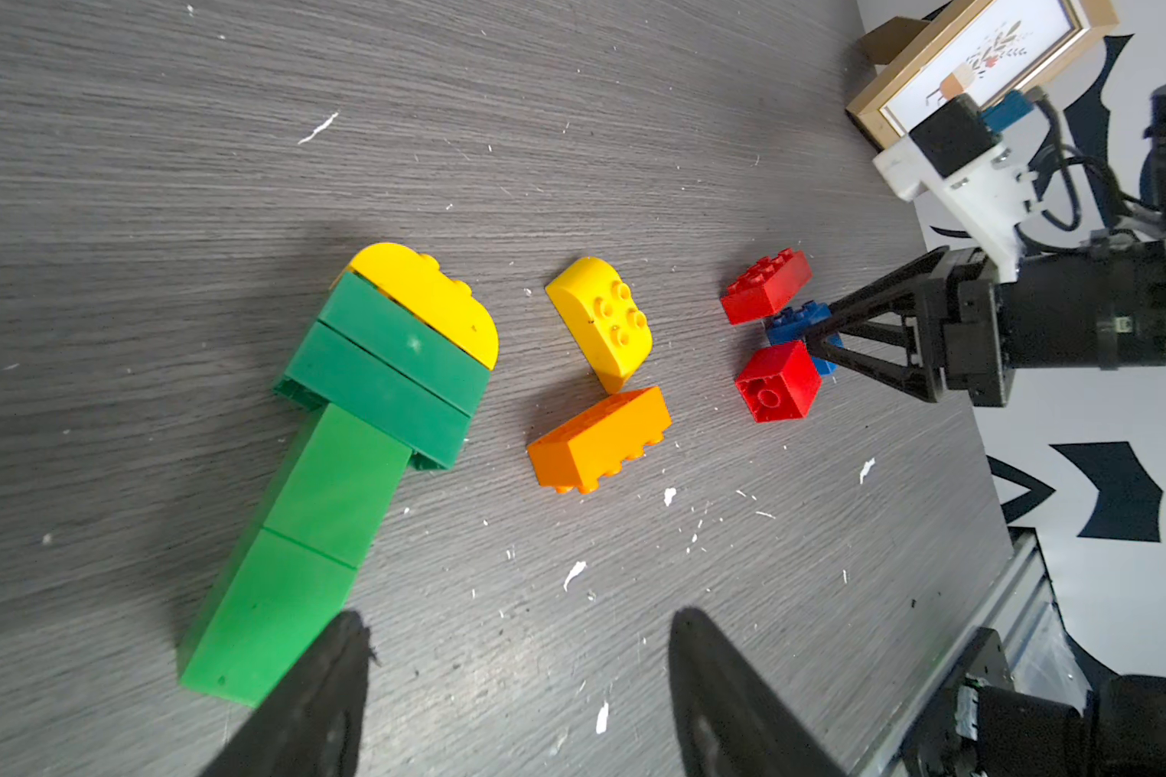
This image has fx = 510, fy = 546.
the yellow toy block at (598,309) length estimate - 2.3 inches
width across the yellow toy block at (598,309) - 1.4 inches
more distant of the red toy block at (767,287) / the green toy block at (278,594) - The red toy block
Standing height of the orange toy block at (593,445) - 1.3 inches
